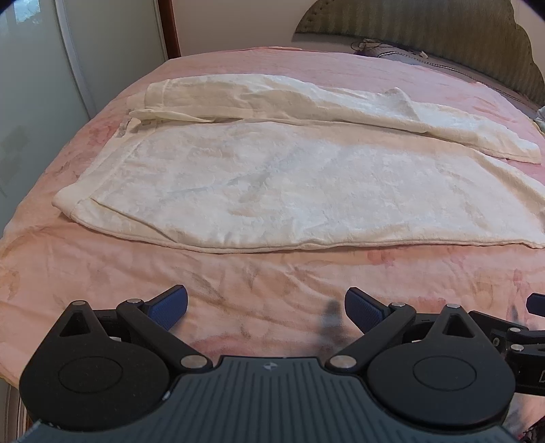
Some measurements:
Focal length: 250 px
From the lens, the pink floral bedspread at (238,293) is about 20.2 centimetres away.
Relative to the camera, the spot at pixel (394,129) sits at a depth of 33.7 centimetres.
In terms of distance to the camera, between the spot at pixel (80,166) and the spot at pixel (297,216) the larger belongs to the spot at pixel (80,166).
